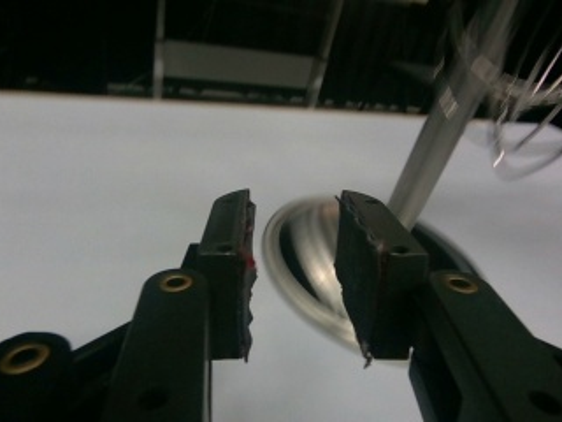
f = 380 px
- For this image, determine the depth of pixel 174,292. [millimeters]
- 69mm.
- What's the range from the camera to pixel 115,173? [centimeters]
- 26.8cm.
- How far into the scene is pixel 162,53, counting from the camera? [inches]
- 59.4in.
